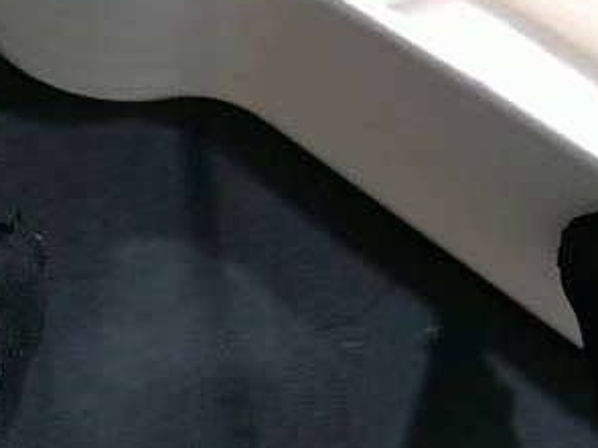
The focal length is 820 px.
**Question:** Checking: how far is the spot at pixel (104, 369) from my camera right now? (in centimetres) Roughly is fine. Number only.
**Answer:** 12

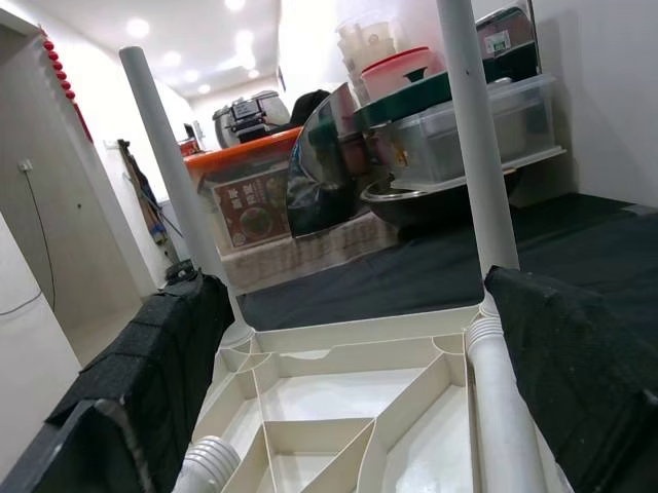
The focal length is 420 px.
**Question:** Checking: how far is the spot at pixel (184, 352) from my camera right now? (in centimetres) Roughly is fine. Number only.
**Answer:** 8

